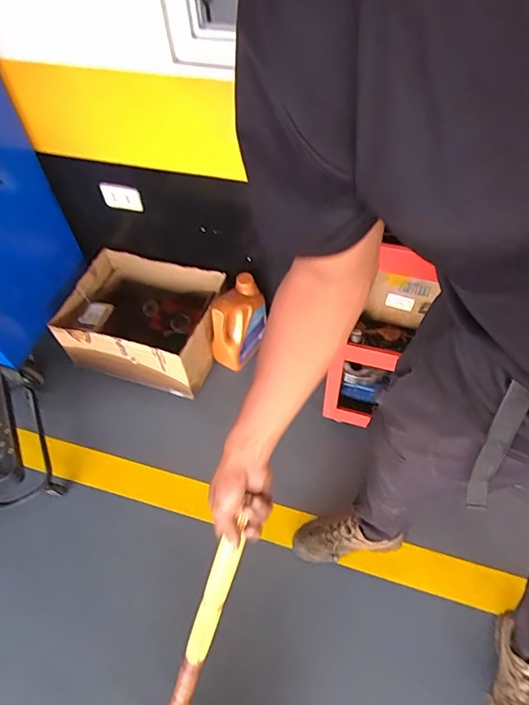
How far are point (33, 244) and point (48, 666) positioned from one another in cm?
128.0

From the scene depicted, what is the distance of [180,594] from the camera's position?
1.611 meters

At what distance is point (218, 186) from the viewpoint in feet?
4.690

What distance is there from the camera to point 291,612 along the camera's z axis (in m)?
1.213

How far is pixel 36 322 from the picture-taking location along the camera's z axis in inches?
62.94

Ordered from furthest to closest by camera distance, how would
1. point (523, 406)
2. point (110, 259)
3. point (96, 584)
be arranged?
point (110, 259), point (96, 584), point (523, 406)

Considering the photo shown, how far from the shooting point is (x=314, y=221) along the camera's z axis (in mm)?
375

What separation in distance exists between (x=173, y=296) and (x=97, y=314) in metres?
0.359

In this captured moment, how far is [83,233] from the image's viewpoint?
1.713 meters

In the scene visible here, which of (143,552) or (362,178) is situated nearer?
(362,178)

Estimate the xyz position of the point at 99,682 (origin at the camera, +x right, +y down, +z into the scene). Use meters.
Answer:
(-0.491, 0.983, 1.417)

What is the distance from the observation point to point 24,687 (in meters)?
1.352

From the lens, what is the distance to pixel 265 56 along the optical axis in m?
0.265

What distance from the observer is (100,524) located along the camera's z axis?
1.611 m

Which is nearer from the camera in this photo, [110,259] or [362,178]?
[362,178]

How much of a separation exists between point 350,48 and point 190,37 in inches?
40.56

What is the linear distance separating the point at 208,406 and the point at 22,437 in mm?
581

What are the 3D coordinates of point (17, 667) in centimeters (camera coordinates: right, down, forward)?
(-71.2, 91.0, 137.3)

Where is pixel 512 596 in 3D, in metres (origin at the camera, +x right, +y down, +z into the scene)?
(0.632, 0.624, 1.215)

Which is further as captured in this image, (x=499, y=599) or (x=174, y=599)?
(x=174, y=599)

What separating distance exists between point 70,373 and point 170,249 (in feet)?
1.811

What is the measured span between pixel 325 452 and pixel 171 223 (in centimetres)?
86.3

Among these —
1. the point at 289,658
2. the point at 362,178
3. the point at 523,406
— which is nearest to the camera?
the point at 362,178
